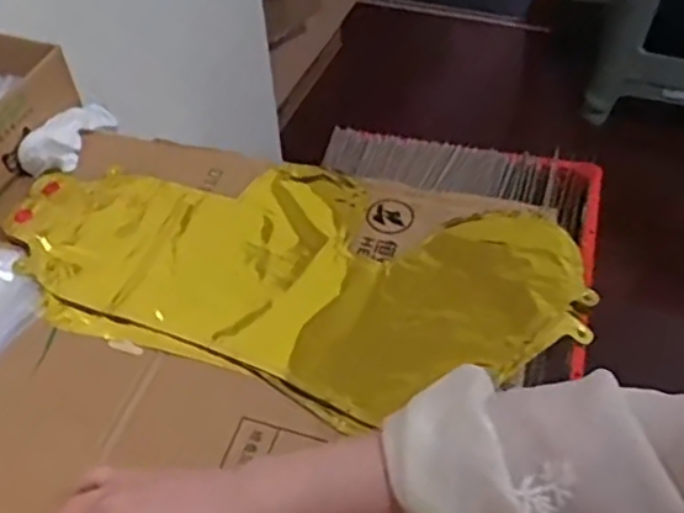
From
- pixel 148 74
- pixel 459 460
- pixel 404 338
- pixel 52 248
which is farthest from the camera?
pixel 148 74

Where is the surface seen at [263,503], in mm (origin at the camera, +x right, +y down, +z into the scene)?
(-42, 131, 407)

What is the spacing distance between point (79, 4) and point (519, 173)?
2.670ft

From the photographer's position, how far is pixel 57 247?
1.991ft

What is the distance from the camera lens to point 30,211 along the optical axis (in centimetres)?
63.3

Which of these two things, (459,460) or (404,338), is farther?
(404,338)

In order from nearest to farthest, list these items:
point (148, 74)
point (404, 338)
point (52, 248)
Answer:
1. point (404, 338)
2. point (52, 248)
3. point (148, 74)

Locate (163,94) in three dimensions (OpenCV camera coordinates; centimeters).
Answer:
(-34.1, -30.9, 146.3)

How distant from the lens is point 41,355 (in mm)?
549

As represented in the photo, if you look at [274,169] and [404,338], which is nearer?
[404,338]

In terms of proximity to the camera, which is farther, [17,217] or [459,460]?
[17,217]

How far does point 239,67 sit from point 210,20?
4.39 inches

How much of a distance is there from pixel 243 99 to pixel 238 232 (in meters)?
0.96

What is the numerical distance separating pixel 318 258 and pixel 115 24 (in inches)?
37.58

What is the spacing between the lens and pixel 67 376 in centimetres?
54.3

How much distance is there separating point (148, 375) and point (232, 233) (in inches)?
5.24

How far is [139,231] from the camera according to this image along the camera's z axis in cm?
62.1

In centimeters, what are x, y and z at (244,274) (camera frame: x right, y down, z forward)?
(-7.3, 1.3, 57.9)

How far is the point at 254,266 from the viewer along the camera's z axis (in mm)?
583

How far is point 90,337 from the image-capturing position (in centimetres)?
55.3

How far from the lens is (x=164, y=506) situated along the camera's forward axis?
402 millimetres

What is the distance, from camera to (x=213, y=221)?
0.63m

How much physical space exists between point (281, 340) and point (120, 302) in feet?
0.43
